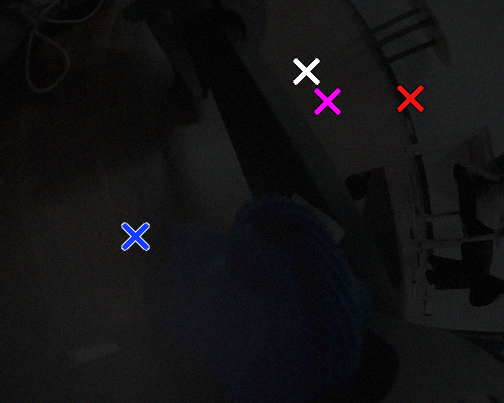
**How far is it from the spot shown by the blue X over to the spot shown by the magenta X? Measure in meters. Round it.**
0.50 metres

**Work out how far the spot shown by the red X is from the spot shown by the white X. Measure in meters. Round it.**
2.27 metres

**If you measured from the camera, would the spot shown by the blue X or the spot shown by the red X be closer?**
the spot shown by the blue X

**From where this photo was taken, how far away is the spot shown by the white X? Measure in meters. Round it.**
0.37 metres

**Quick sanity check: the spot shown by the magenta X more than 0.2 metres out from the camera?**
yes

